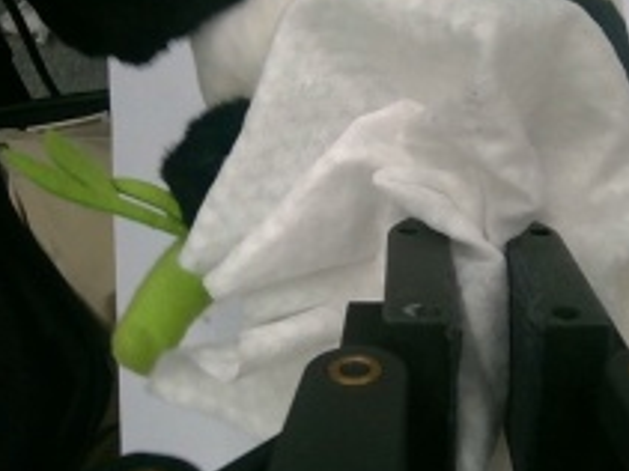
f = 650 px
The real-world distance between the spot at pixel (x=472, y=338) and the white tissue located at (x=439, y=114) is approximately 0.033 meters.
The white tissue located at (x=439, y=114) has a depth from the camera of 0.094 meters.
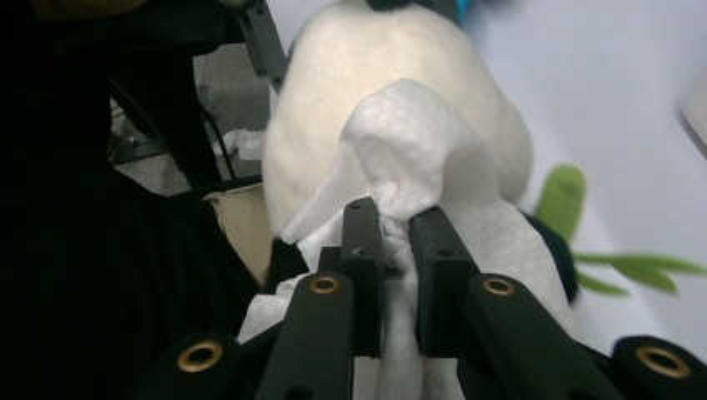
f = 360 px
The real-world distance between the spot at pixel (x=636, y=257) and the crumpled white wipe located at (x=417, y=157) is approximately 0.215 meters.
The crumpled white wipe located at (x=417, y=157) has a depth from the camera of 0.094 meters.
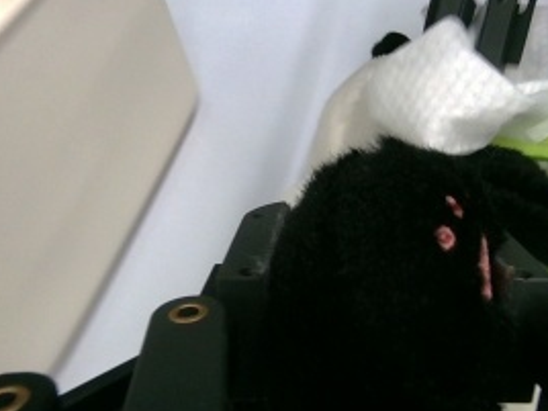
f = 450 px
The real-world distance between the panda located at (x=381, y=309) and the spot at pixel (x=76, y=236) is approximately 0.213 meters.
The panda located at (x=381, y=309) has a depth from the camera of 0.069 meters.
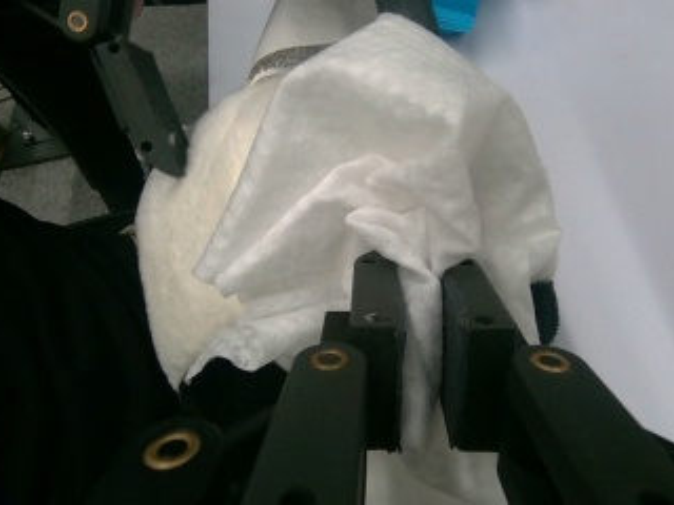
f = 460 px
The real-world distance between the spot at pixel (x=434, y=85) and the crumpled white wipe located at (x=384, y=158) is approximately 0.017 meters.
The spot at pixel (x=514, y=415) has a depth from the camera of 0.066 meters.
